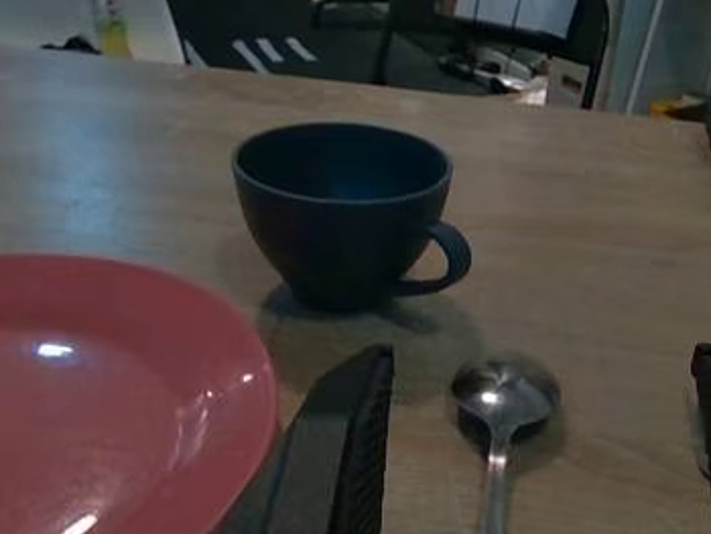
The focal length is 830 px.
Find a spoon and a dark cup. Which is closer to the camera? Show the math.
Spoon: pixel (506, 396), depth ≈ 31.2 cm
Dark cup: pixel (376, 179), depth ≈ 39.7 cm
Depths: 31.2 < 39.7
Closer: spoon
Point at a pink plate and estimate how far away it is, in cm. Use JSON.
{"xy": [37, 427], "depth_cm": 27.9}
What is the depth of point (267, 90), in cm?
64.5
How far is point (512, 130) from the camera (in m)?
0.616
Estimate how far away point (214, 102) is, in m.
0.603
